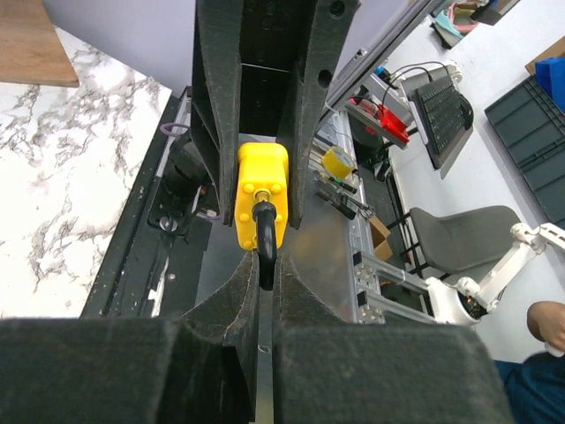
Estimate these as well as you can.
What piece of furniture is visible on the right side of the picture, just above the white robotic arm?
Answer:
A chair
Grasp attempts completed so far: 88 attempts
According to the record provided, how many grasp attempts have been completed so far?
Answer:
88 attempts
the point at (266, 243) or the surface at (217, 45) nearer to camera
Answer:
The point at (266, 243).
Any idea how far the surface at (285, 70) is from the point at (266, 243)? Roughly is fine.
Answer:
About 114 millimetres.
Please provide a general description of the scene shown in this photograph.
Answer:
A dark robotic gripper holds a small yellow object with a black curved part in an indoor workspace. A marble-patterned surface lies to the left, while various items of equipment, a chair and a white robotic arm appear in the background. Part of a person is visible at the right edge.
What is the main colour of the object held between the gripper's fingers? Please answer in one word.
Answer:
Yellow
